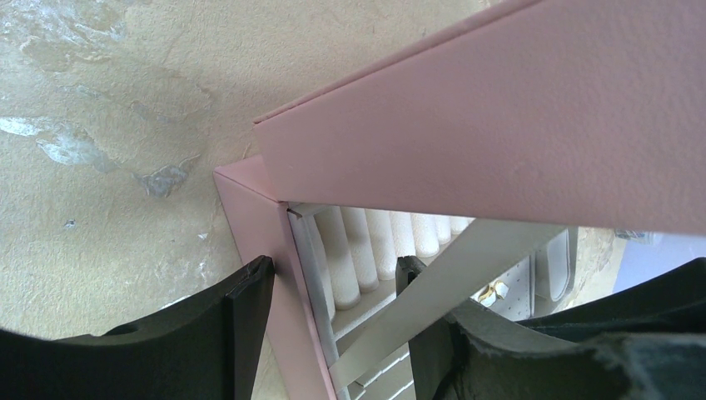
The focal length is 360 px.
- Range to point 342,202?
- Roughly 8.5 cm.
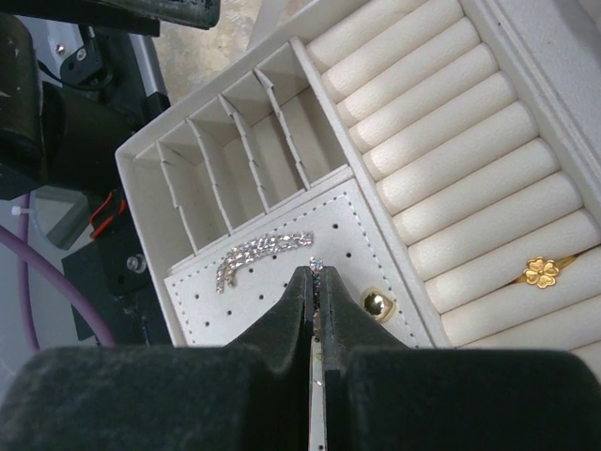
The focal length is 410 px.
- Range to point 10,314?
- Roughly 35.1 cm.
